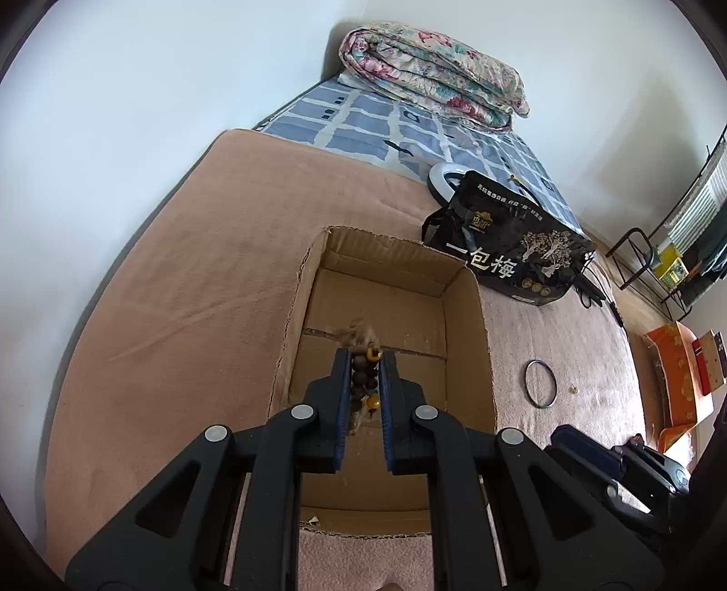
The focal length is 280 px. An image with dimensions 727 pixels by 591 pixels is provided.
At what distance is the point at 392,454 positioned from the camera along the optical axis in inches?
2.63

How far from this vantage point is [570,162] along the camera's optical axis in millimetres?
1293

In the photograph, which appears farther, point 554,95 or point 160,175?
point 554,95

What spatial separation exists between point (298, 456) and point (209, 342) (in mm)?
206

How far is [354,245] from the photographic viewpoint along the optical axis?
289 millimetres

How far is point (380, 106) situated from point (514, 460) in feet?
3.083

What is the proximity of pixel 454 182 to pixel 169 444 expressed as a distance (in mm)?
614

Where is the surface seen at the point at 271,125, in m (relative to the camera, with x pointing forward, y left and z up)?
(0.521, 0.205, 0.354)

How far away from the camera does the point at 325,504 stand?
175mm

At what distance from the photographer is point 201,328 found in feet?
0.763

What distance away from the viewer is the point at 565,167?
133.3cm

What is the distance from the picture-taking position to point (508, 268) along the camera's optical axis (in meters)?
0.345

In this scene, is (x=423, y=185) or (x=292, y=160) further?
(x=423, y=185)

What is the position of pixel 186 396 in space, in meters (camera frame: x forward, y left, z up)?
(0.194, 0.155, -0.095)

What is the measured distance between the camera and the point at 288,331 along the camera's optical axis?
0.199m

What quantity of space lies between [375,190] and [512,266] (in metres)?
0.239

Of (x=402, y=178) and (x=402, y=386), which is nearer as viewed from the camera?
(x=402, y=386)

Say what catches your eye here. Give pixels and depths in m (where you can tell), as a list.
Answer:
- dark ring bangle (539, 383)
- folded quilt (432, 73): 0.767 m
- open cardboard box (468, 328): 0.269 m
- brown wooden bead necklace (364, 378)
